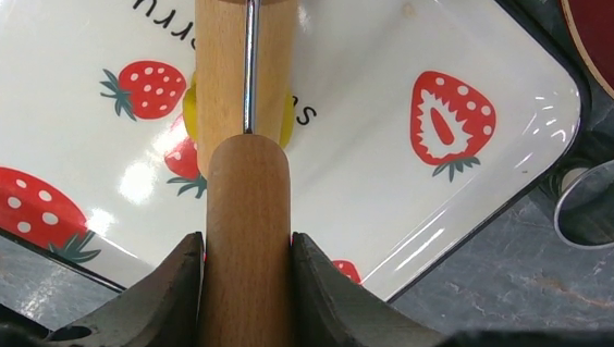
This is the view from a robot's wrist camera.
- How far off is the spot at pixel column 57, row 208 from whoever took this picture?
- 26.8 centimeters
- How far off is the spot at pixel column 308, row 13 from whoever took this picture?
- 23.2 centimeters
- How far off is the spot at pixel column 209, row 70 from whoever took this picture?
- 18.4 centimeters
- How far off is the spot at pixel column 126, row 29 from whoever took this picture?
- 22.3 centimeters
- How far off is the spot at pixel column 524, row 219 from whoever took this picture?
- 31.8 centimeters
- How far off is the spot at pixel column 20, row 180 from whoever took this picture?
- 25.5 centimeters
